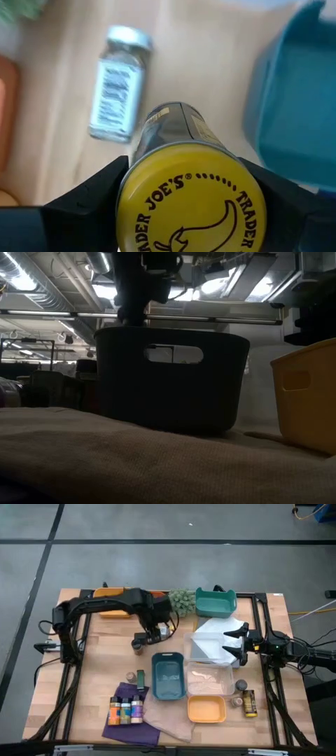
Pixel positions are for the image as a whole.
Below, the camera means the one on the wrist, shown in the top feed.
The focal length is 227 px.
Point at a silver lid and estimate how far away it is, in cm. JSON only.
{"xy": [129, 37], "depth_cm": 20.4}
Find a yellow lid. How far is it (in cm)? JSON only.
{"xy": [190, 196], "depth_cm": 6.6}
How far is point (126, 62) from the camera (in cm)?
20.8
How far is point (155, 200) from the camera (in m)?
0.066
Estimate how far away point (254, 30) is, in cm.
24.1
